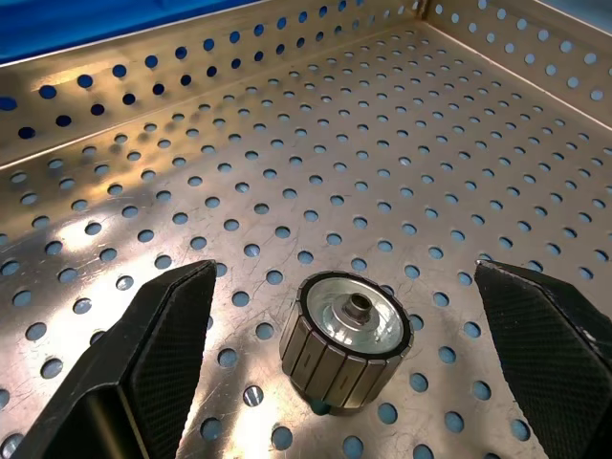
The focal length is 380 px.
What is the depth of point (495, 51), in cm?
26.0
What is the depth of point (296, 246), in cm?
15.6
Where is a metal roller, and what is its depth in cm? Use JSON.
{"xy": [347, 335], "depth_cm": 10.2}
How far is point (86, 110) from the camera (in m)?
0.175
